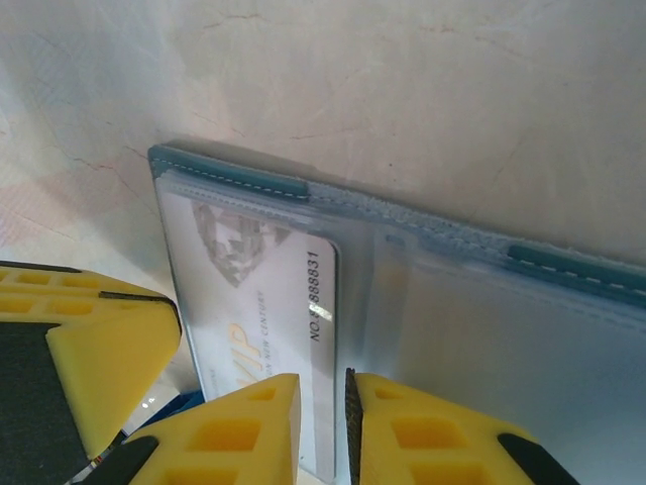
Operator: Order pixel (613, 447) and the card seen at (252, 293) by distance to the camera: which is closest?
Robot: pixel (613, 447)
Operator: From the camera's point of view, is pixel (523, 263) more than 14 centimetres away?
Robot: no
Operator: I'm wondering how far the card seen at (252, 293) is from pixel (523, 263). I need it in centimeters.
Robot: 6.3 centimetres
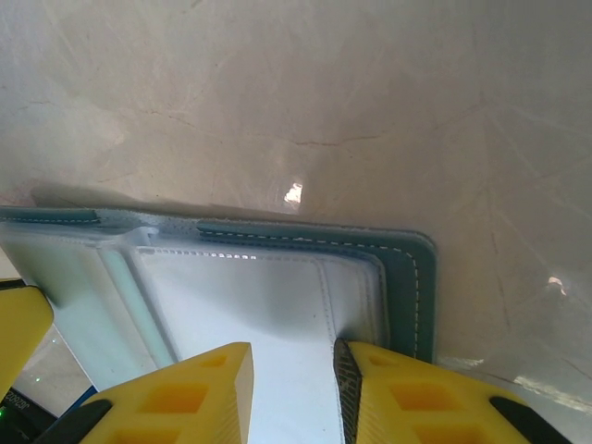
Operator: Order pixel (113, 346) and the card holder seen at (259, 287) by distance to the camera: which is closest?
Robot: the card holder seen at (259, 287)
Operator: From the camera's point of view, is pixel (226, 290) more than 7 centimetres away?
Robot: yes
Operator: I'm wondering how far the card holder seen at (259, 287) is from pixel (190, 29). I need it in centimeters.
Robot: 5.9 centimetres
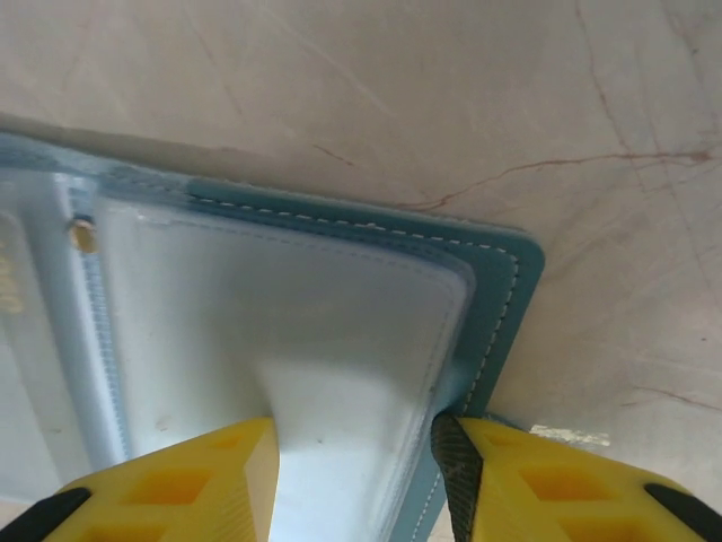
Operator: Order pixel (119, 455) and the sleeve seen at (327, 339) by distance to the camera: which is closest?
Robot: the sleeve seen at (327, 339)
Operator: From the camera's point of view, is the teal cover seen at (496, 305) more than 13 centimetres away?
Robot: no
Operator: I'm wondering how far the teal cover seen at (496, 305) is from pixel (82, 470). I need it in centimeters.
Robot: 11.0 centimetres
